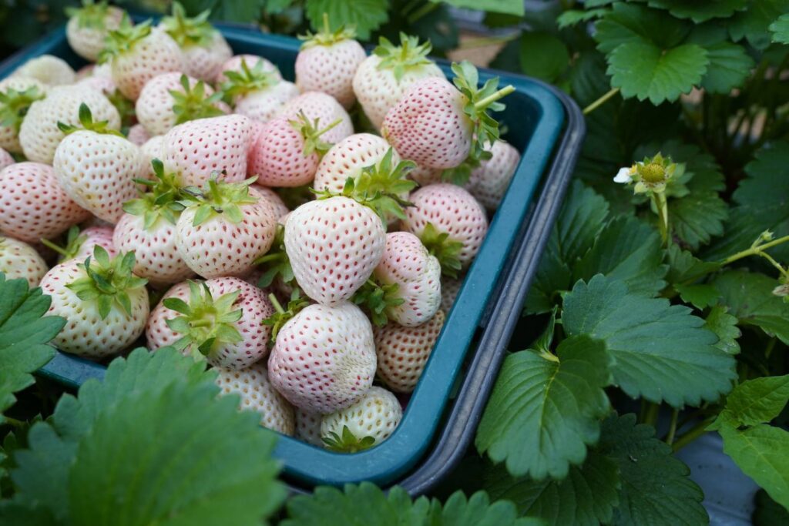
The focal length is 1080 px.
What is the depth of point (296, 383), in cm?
38.6
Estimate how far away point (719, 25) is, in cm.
47.7
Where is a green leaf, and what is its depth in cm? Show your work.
Position in the image: (650, 343)
Opposite edges: (569, 293), (727, 390)
Size in pixels = √((727 − 569)² + (390 − 293)²) = 185 px
Real size ≈ 6.7 cm
Depth = focal length × real size / size in pixels = 1080 × 6.7 / 185 = 39.1 cm
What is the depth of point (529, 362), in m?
0.392
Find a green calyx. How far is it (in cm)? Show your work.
Position in the image: (480, 105)
Opposite edges: (470, 62), (489, 158)
Size in pixels = √((489 − 470)² + (158 − 62)²) = 98 px
Real size ≈ 3.8 cm
Depth = focal length × real size / size in pixels = 1080 × 3.8 / 98 = 41.9 cm
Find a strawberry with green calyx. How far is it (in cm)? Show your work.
Position in the image: (447, 119)
Opposite edges: (391, 142), (513, 89)
Size in pixels = √((513 − 391)² + (142 − 89)²) = 133 px
Real size ≈ 5.2 cm
Depth = focal length × real size / size in pixels = 1080 × 5.2 / 133 = 42.2 cm
